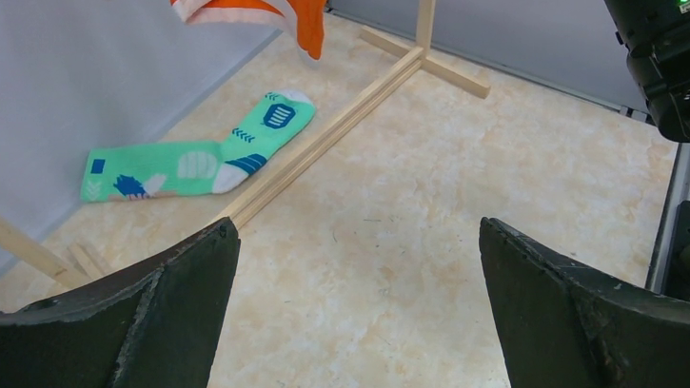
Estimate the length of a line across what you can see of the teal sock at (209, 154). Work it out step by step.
Physical size ≈ 34.5 cm
Edges: (81, 196), (307, 123)
Size in the image = √((307 − 81)² + (196 − 123)²) = 237 px
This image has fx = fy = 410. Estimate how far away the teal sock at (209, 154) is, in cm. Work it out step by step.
Distance from the camera = focal length × physical size ÷ size in the image = 410 × 34.5 ÷ 237 = 59.7 cm
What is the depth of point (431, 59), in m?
0.72
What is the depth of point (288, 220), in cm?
56.6
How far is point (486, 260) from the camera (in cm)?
14.0
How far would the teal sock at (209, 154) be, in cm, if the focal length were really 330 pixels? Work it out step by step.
Distance from the camera = focal length × physical size ÷ size in the image = 330 × 34.5 ÷ 237 = 48.0 cm
